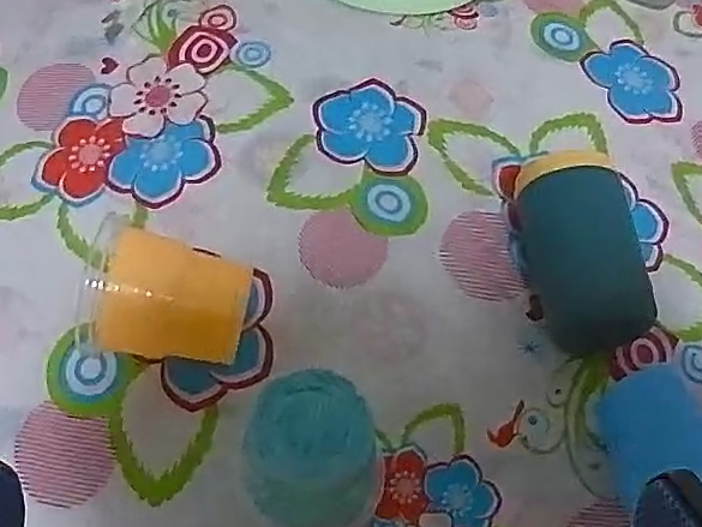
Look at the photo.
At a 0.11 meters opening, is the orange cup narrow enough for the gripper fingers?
Yes.
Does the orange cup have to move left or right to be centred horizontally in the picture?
right
